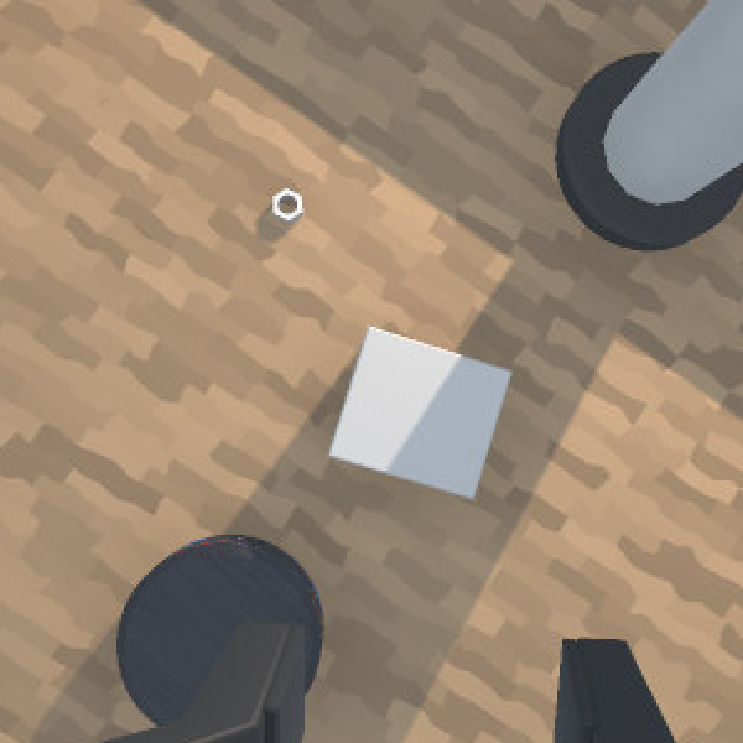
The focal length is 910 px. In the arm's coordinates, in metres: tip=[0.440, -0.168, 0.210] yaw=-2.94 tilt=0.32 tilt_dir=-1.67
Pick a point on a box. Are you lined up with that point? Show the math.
Box: pixel (419, 412)
Spot straight below the gripper: (379, 503)
Offset right in the image ≈ 0.013 m
Offset up in the image ≈ 0.043 m
Image right, in the arm's axes = (cos(yaw), sin(yaw)) = (cos(-2.94), sin(-2.94)) = (-0.980, -0.200)
Image up, in the arm's axes = (-sin(yaw), cos(yaw)) = (0.200, -0.980)
Move = offset right · image right + offset up · image up = 0.013 · (-0.980, -0.200) + 0.043 · (0.200, -0.980) = (-0.004, -0.045) m
Target = tip + move = (0.440, -0.168) + (-0.004, -0.045) = (0.436, -0.213) m
Distance to move = √((-0.004)² + (-0.045)²) = 0.045 m
Lined up (within 0.02 m)? 0.045 ≥ 0.02, so no
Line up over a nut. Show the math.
Nut: pixel (283, 196)
Spot straight below the gripper: (379, 503)
Offset right in the image ≈ -0.051 m
Offset up in the image ≈ 0.139 m
Image right, in the arm's axes = (cos(yaw), sin(yaw)) = (cos(-2.94), sin(-2.94)) = (-0.980, -0.200)
Image up, in the arm's axes = (-sin(yaw), cos(yaw)) = (0.200, -0.980)
Move = offset right · image right + offset up · image up = -0.051 · (-0.980, -0.200) + 0.139 · (0.200, -0.980) = (0.078, -0.126) m
Target = tip + move = (0.440, -0.168) + (0.078, -0.126) = (0.518, -0.294) m
Distance to move = √(0.078² + (-0.126)²) = 0.148 m
Lined up to begin with (within 0.02 m)? 0.148 ≥ 0.02, so no
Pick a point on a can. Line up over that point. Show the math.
Can: pixel (204, 615)
Spot straight below the gripper: (379, 503)
Offset right in the image ≈ -0.071 m
Offset up in the image ≈ -0.046 m
Image right, in the arm's axes = (cos(yaw), sin(yaw)) = (cos(-2.94), sin(-2.94)) = (-0.980, -0.200)
Image up, in the arm's axes = (-sin(yaw), cos(yaw)) = (0.200, -0.980)
Move = offset right · image right + offset up · image up = -0.071 · (-0.980, -0.200) + (-0.046) · (0.200, -0.980) = (0.060, 0.059) m
Target = tip + move = (0.440, -0.168) + (0.060, 0.059) = (0.500, -0.109) m
Distance to move = √(0.060² + 0.059²) = 0.084 m
Lined up to begin with (within 0.02 m)? 0.084 ≥ 0.02, so no
